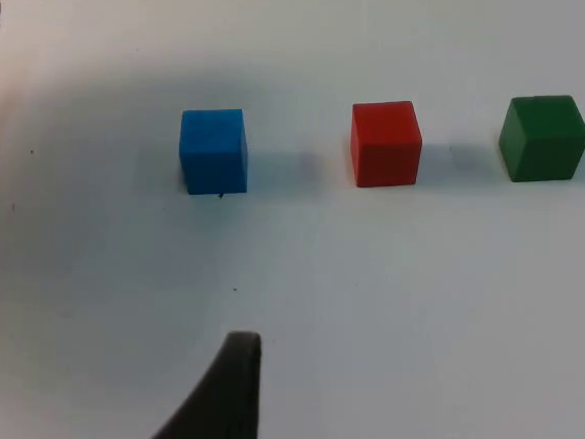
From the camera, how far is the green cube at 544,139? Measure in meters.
It's roughly 0.488 meters from the lens.

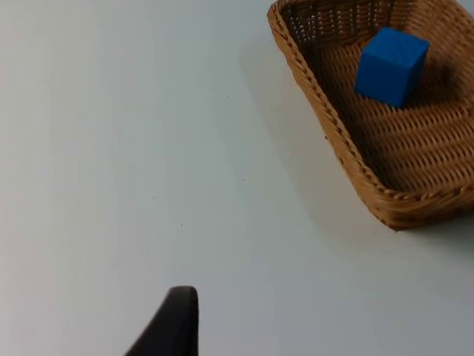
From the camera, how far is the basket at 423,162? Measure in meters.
It's roughly 0.514 meters from the lens.

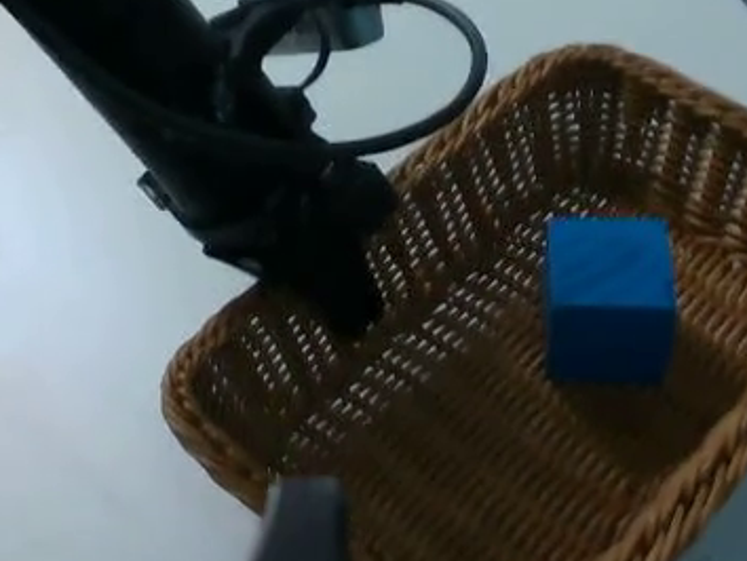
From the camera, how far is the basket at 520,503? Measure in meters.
It's roughly 0.545 meters from the lens.

